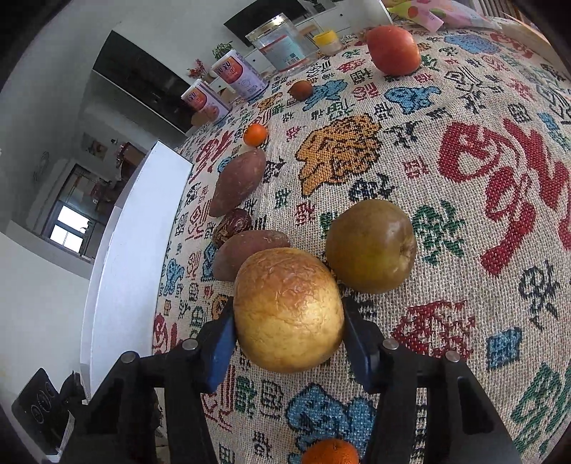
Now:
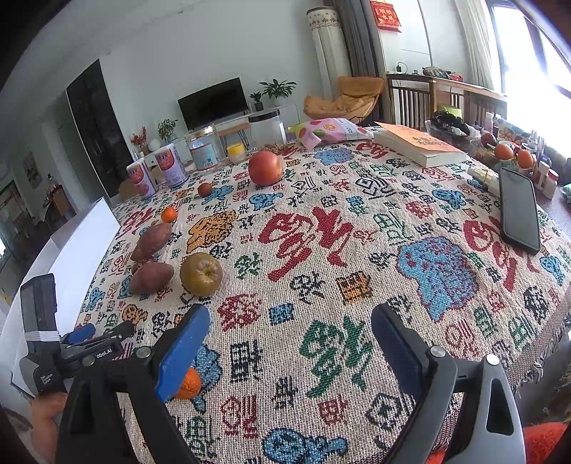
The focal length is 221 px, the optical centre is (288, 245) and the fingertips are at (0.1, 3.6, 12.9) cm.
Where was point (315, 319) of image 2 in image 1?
[543, 361]
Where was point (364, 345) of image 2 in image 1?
out of view
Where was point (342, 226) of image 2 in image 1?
[557, 168]
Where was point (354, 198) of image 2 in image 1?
[546, 117]
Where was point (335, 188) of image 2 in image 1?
[518, 93]
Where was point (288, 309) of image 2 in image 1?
[515, 340]
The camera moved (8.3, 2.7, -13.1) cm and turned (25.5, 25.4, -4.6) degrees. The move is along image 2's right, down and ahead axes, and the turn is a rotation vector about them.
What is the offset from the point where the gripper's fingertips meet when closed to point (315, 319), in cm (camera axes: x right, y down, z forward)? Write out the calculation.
Match in image 1: (543, 361)
Lens distortion: too large to triangulate
Depth ≈ 18.8 cm
Right of the camera ≈ 2.4 cm
Down from the camera ≈ 6.6 cm
From the fingertips = (right, down, depth) − fingertips = (2.4, 6.6, 18.8) − (0.1, 3.6, 12.9) = (2.3, 3.0, 5.9) cm
Would closing now pinch that exact spot? no
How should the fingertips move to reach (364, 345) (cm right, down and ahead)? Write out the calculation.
Match in image 1: out of view, so can't triangulate
Depth ≈ 16.0 cm
Right of the camera ≈ 6.2 cm
Down from the camera ≈ 8.2 cm
From the fingertips = (right, down, depth) − fingertips = (6.2, 8.2, 16.0) − (0.1, 3.6, 12.9) = (6.1, 4.6, 3.1) cm
Would closing now pinch that exact spot? no
